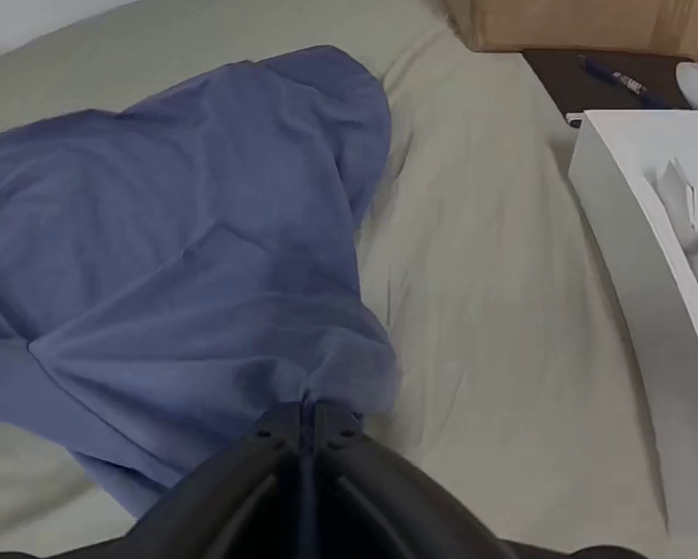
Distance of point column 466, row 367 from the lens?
The camera is separated from point column 466, row 367 by 245 mm.
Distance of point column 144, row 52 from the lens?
The camera is separated from point column 144, row 52 by 594 mm.
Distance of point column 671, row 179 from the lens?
The camera is separated from point column 671, row 179 by 210 mm.
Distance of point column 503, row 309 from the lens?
The camera is separated from point column 503, row 309 by 262 mm.
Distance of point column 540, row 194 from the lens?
The camera is separated from point column 540, row 194 by 311 mm.
